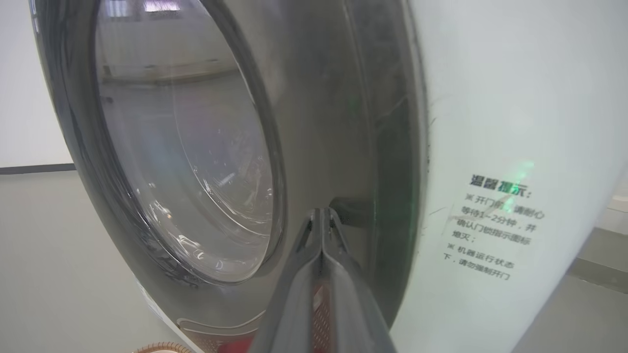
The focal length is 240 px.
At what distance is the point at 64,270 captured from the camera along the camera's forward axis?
0.617 meters

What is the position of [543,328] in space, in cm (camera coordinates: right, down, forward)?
(54.7, 37.3, 54.5)

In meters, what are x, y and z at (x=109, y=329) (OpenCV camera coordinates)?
(-0.440, 0.334, 0.485)

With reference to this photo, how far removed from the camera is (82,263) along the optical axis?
64.8 centimetres

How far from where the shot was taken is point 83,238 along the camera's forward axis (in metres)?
0.741

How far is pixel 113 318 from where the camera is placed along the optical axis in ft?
1.672

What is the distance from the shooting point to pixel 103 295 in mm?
562

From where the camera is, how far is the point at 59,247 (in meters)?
0.693

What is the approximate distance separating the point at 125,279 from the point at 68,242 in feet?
1.000

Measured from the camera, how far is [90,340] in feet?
1.515

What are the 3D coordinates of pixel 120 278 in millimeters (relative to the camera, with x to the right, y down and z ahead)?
(-515, 278, 613)

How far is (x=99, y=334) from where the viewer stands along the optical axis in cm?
47.4

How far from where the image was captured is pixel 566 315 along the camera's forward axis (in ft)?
1.896
